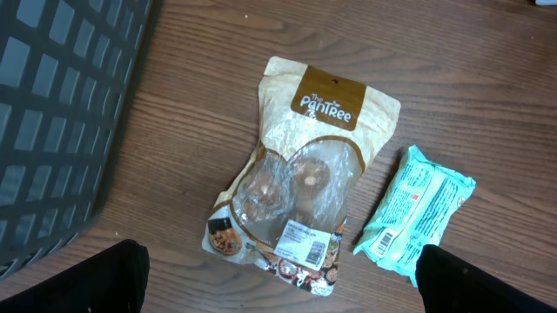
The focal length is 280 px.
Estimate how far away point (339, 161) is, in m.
0.282
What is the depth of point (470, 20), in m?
0.321
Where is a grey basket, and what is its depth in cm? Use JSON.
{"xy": [52, 103], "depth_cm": 18.8}
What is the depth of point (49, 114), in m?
0.187
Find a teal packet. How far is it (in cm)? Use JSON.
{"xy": [418, 216], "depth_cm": 28.6}
